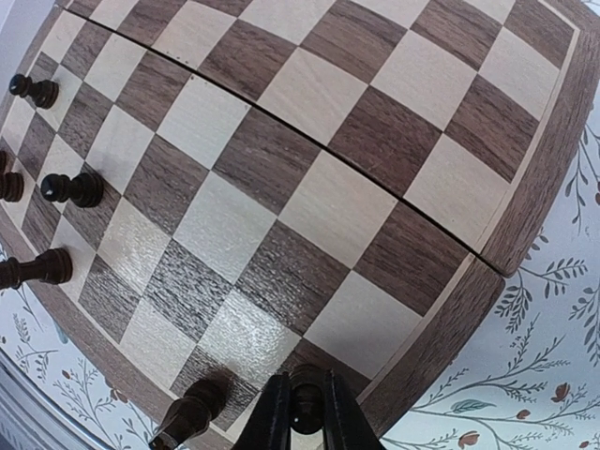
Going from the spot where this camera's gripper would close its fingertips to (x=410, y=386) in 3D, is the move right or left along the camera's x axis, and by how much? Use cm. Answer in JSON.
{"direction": "right", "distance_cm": 3.8}

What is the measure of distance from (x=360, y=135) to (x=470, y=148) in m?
0.04

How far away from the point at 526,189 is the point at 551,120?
0.03 m

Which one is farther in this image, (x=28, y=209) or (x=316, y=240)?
(x=28, y=209)

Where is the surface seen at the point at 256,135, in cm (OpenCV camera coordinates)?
(-1.6, -3.1, 10.9)

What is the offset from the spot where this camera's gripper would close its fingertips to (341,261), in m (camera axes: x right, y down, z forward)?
(0.012, -0.040, 0.012)

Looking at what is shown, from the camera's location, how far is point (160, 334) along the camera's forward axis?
0.12 metres

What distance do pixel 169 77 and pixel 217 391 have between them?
12.8cm

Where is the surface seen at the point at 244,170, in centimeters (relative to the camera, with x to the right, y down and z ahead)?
(-2.0, -1.8, 11.0)

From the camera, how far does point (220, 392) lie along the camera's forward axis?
112 millimetres

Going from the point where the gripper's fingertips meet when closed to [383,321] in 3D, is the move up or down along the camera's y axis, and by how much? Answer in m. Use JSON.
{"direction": "up", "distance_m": 0.019}

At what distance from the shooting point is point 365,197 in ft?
0.34

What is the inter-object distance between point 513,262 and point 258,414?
0.314 ft

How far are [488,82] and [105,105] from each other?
160mm

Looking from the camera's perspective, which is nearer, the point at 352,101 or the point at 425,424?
the point at 352,101

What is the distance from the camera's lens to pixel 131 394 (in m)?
0.12

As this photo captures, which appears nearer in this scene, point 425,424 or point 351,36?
point 351,36

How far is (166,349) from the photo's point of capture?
0.12 m

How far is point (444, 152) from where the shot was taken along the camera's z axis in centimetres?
10.0

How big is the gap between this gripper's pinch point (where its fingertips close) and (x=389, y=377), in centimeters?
3.2

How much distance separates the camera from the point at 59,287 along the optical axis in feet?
0.42

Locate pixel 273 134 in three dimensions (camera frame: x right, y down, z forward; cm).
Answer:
(-1.0, -3.1, 10.8)

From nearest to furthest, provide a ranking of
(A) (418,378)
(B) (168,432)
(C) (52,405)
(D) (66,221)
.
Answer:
(B) (168,432), (A) (418,378), (D) (66,221), (C) (52,405)

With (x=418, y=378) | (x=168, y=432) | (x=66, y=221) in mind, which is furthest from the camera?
(x=66, y=221)

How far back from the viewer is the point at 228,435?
0.374ft

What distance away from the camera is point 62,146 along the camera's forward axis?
0.12 meters

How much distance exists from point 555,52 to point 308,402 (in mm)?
158
